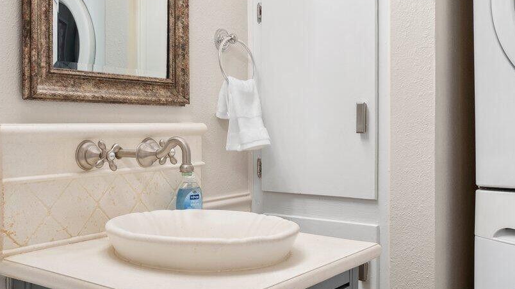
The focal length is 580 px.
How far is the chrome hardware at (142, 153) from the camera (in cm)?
137.5
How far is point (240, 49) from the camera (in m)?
1.794
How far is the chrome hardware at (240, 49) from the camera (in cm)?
182.7
